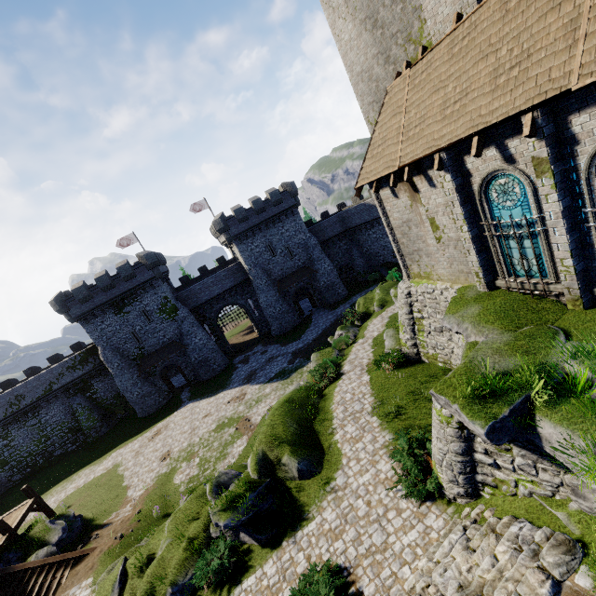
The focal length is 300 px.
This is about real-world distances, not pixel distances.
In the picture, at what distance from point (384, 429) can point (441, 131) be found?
1212 cm

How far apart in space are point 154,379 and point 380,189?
3506 cm

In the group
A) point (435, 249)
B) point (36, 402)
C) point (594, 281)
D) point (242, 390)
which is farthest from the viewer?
point (36, 402)

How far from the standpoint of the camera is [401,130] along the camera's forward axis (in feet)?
39.2

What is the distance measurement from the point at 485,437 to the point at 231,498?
10.6 meters

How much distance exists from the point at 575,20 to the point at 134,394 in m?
42.6

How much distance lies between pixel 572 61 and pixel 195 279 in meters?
42.4

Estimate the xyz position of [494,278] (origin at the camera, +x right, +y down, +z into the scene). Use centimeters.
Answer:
(753, -73, 1145)

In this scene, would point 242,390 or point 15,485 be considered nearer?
point 242,390

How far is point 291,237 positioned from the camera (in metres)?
40.5

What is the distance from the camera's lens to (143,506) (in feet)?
68.3

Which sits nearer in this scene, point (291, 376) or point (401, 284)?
point (401, 284)

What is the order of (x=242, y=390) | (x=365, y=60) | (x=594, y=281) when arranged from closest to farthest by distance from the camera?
(x=594, y=281) < (x=365, y=60) < (x=242, y=390)

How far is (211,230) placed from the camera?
43.7 m

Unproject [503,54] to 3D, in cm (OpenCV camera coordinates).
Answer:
(554, -658, 805)

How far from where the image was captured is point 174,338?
3731cm

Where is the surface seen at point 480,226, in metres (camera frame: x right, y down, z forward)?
(6.63, -2.59, 10.85)

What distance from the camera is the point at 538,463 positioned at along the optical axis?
24.2 ft

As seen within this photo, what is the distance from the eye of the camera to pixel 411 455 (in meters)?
11.5

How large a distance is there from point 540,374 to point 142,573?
701 inches

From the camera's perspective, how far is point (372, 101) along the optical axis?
53.1 feet

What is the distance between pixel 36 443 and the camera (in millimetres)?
36688

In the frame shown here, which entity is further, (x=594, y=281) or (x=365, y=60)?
(x=365, y=60)
